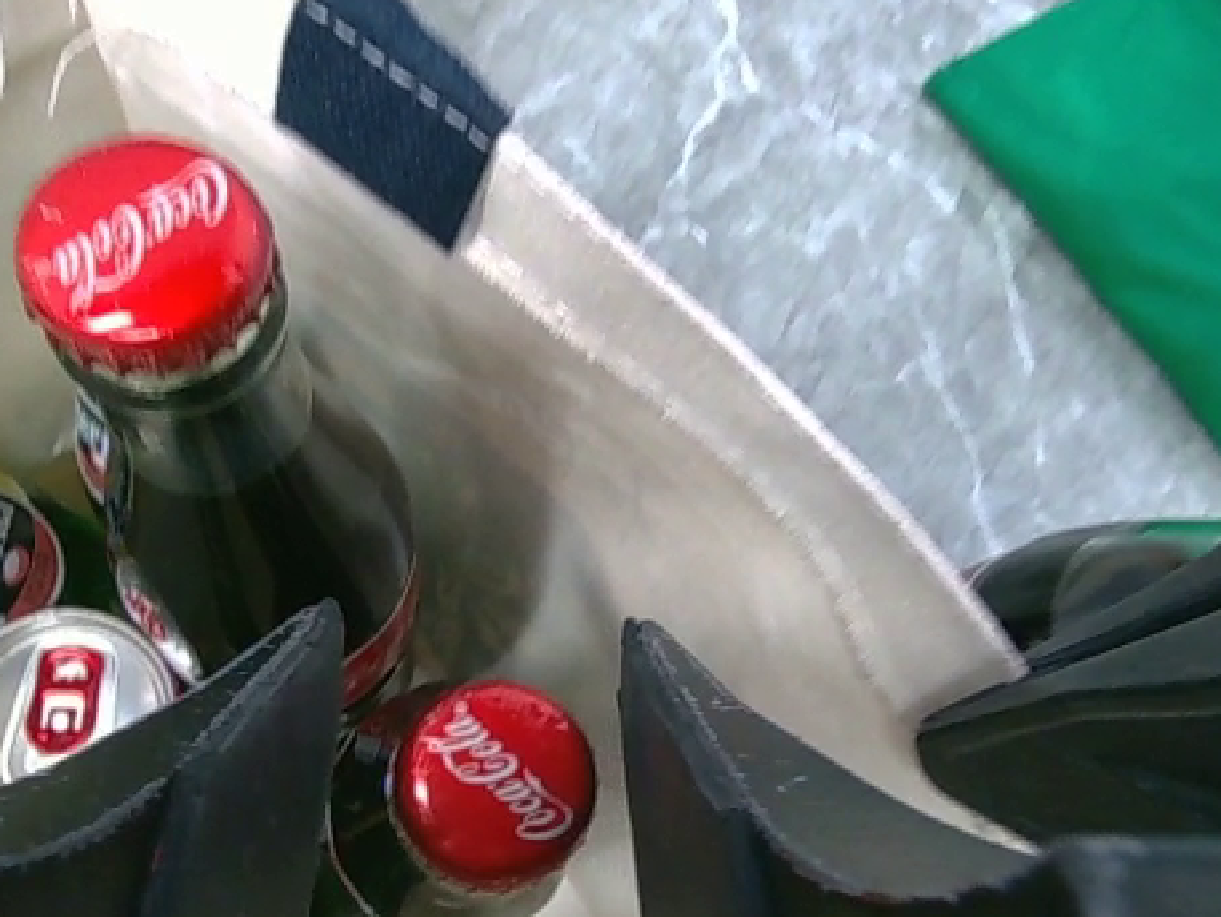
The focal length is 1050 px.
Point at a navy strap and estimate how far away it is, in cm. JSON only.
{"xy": [393, 107], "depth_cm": 15.7}
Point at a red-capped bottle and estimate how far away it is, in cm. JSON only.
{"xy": [254, 497], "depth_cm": 15.6}
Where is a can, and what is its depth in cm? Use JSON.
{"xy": [65, 675], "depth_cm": 24.0}
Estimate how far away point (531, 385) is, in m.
0.197
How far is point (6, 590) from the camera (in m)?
0.260
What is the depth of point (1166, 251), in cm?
44.3
